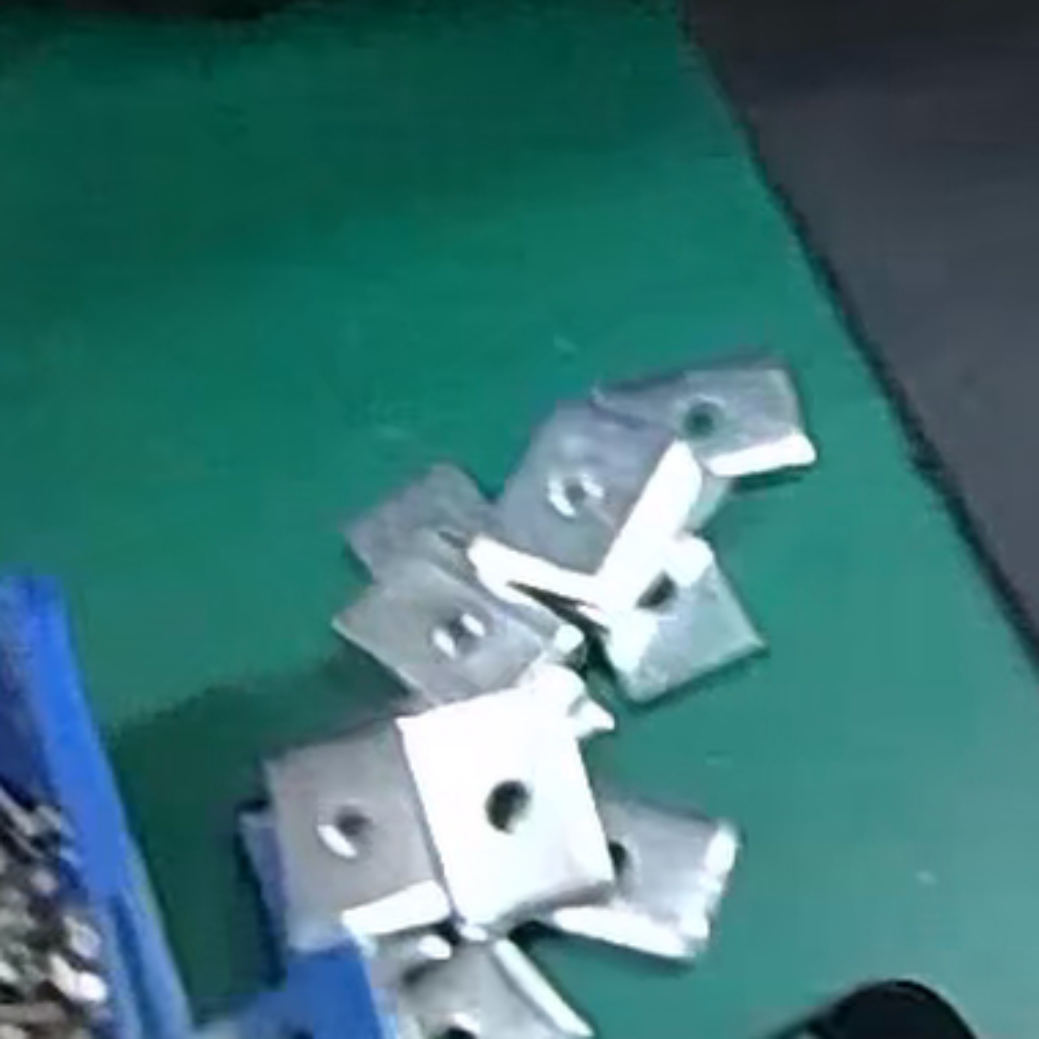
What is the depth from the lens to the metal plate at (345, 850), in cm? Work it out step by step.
Opposite edges: (319, 742), (372, 938)
True size across the view ≈ 2.6 cm
Size in the image = √((372 − 319)² + (938 − 742)²) = 203 px
Focal length ≈ 2020 px
Depth = focal length × true size ÷ size in the image = 2020 × 2.6 ÷ 203 = 25.9 cm
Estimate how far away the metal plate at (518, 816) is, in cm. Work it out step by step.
Opposite edges: (489, 694), (560, 905)
True size across the view ≈ 2.9 cm
Size in the image = √((560 − 489)² + (905 − 694)²) = 223 px
Depth = focal length × true size ÷ size in the image = 2020 × 2.9 ÷ 223 = 26.3 cm
